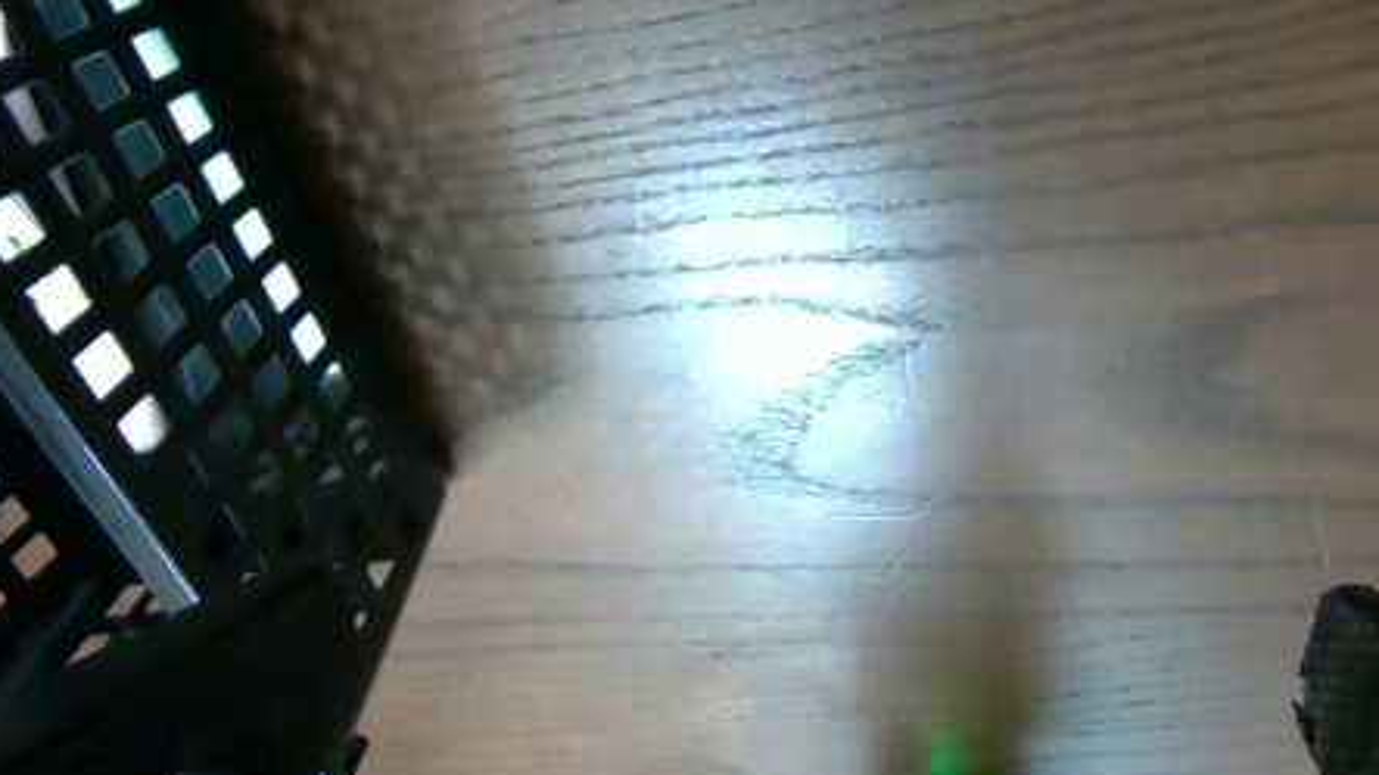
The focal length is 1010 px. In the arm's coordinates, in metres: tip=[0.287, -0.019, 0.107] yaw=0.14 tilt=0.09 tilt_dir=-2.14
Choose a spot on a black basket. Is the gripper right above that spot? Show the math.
Black basket: pixel (107, 315)
Going straight down, the gripper lands at: (860, 166)
Offset right in the image ~ -0.116 m
Offset up in the image ~ -0.003 m
Image right, in the arm's axes = (cos(yaw), sin(yaw)) = (cos(0.14), sin(0.14)) = (0.990, 0.140)
Image up, in the arm's axes = (-sin(yaw), cos(yaw)) = (-0.140, 0.990)
Move = offset right * image right + offset up * image up = -0.116 * (0.990, 0.140) + (-0.003) * (-0.140, 0.990) = (-0.114, -0.019) m
Goal = tip + move = (0.287, -0.019) + (-0.114, -0.019) = (0.173, -0.038) m
Distance to move = sqrt((-0.114)**2 + (-0.019)**2) = 0.116 m
Lined up (within 0.02 m)? 0.116 >= 0.02, so no
